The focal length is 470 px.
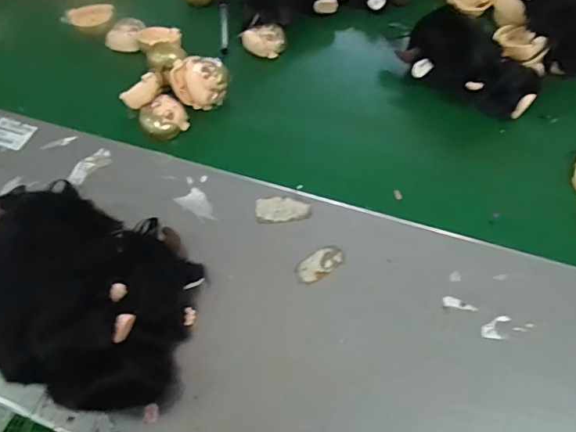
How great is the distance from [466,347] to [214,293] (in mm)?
192

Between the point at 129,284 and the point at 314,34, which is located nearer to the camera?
the point at 129,284

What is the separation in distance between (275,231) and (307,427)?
0.155m

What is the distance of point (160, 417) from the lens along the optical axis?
32.9 cm

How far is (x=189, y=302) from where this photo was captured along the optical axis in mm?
358

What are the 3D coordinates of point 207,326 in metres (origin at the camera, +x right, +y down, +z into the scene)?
(-0.062, 0.084, 0.355)

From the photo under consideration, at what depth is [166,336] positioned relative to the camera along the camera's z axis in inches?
13.44

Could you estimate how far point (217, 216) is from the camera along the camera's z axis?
40.9cm

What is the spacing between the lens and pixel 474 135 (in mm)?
475

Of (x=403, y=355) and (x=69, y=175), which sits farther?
(x=69, y=175)

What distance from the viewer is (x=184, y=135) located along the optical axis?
0.494m

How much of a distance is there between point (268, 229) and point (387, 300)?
0.375 ft

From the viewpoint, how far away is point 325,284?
36.8 centimetres

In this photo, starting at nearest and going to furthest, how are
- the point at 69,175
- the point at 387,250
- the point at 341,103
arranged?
the point at 387,250
the point at 69,175
the point at 341,103

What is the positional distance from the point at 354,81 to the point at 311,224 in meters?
0.225

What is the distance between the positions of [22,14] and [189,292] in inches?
20.00

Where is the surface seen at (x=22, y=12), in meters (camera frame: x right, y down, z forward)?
(-0.358, -0.274, 0.628)

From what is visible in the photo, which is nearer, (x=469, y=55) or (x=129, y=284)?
(x=129, y=284)

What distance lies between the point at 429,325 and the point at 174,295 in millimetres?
192

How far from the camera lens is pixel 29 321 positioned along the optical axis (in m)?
0.293

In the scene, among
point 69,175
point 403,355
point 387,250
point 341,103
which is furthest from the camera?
point 341,103

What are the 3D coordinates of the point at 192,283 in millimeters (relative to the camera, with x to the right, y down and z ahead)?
(-74, 53, 362)

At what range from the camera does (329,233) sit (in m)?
0.390
